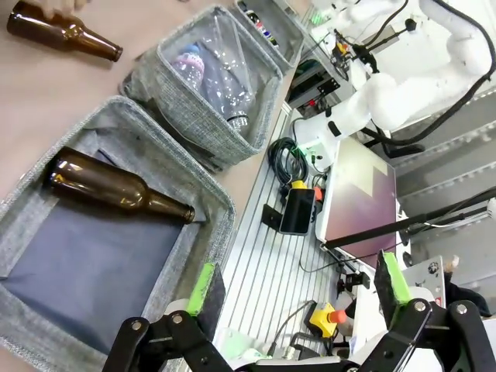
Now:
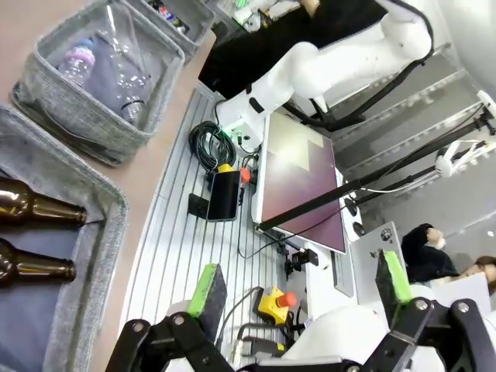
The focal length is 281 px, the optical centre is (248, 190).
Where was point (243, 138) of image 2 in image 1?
[316, 157]
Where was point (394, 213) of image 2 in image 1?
[438, 247]
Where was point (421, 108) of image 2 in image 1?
[477, 146]
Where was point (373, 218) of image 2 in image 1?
[418, 249]
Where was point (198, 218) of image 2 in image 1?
[269, 227]
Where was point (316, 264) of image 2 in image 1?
[367, 287]
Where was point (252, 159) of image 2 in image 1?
[321, 178]
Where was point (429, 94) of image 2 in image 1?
[487, 132]
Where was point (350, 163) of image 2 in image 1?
[404, 192]
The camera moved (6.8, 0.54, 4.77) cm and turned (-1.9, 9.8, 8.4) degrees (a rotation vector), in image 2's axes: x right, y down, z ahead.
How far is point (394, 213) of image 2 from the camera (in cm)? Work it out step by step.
In image 1: (438, 247)
Lens distortion: too large to triangulate
Depth by eye ≈ 254.7 cm
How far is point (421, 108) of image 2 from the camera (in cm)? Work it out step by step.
In image 1: (477, 146)
Lens distortion: too large to triangulate
Depth by eye ≈ 269.7 cm
